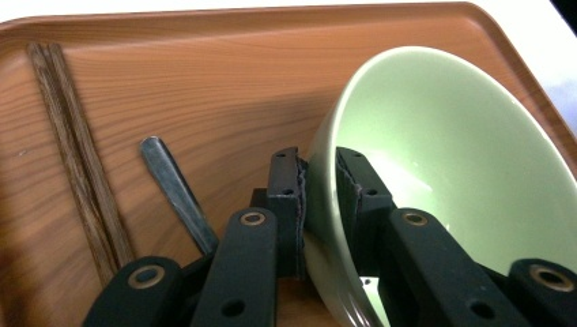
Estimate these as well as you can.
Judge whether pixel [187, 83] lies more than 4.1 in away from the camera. Yes.
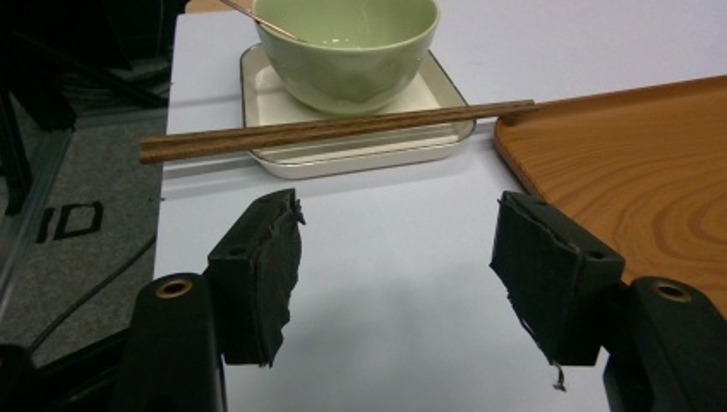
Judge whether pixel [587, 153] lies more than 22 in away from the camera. No.
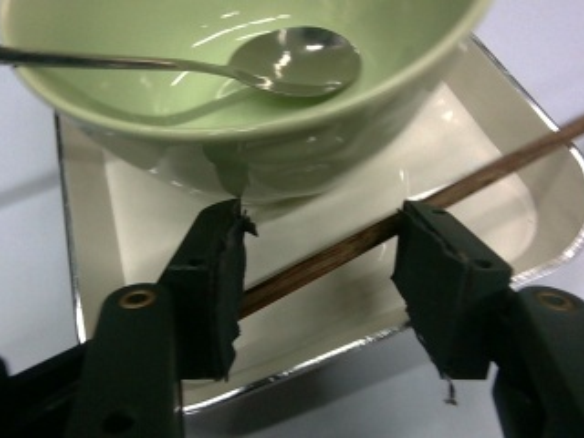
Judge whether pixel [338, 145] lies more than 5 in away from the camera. No.
